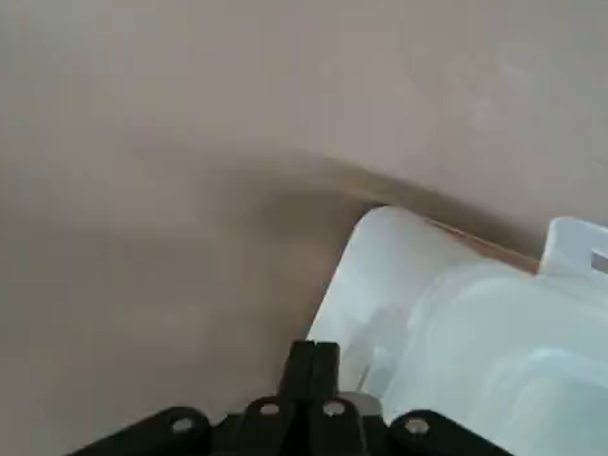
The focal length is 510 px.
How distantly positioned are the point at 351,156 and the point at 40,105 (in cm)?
13.6

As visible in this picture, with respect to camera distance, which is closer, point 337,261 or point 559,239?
point 559,239

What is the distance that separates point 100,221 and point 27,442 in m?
0.119

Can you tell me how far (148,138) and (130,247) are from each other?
0.052 meters

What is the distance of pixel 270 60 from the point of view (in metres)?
0.223

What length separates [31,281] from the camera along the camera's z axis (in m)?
0.238

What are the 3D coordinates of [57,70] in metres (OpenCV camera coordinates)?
(-0.102, -0.066, 0.214)

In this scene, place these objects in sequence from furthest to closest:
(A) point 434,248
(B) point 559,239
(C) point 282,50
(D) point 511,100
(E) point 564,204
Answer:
(E) point 564,204
(D) point 511,100
(C) point 282,50
(A) point 434,248
(B) point 559,239

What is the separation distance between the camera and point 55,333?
24.7cm

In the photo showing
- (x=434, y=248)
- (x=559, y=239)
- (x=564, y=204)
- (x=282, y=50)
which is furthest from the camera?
(x=564, y=204)

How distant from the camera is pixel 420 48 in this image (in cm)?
23.0

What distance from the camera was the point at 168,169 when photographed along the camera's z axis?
9.11 inches

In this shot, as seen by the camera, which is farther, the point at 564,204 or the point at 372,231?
the point at 564,204

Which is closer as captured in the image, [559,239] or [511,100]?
[559,239]

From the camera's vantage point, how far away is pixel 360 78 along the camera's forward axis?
9.08 inches

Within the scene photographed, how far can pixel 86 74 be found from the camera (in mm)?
216

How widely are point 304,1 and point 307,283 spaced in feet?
0.437

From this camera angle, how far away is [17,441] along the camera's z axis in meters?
0.260

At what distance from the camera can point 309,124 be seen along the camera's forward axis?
0.767 feet

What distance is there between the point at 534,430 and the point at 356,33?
0.174m

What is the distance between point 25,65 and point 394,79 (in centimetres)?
15.8

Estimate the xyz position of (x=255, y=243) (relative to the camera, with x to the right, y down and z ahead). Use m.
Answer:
(-0.023, 0.007, 0.247)

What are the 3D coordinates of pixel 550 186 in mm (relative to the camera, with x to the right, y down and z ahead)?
(132, -22, 260)
